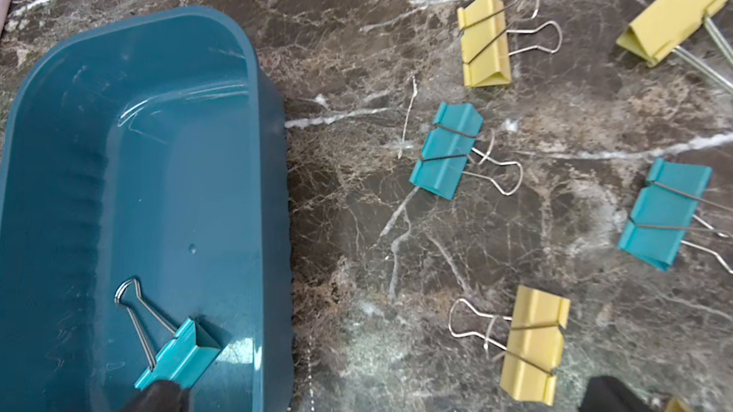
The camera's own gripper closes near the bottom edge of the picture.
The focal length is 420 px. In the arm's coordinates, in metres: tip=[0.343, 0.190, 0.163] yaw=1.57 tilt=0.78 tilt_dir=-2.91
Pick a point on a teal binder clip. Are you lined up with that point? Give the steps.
Teal binder clip: at (668, 203)
Where the gripper would land if it went straight down: (439, 342)
Gap right in the picture ≈ 0.121 m
Gap up in the picture ≈ 0.066 m
Picture right, in the arm's axes = (cos(yaw), sin(yaw)) = (cos(1.57), sin(1.57)) = (0.001, 1.000)
Picture up, in the arm's axes = (-sin(yaw), cos(yaw)) = (-1.000, 0.001)
Move = gap right × picture right + gap up × picture up = 0.121 × (0.001, 1.000) + 0.066 × (-1.000, 0.001) = (-0.066, 0.121) m
Target = tip + move = (0.343, 0.190) + (-0.066, 0.121) = (0.277, 0.311) m
Length of the move = √((-0.066)² + 0.121²) = 0.138 m
Lined up (within 0.02 m)? 0.138 ≥ 0.02, so no
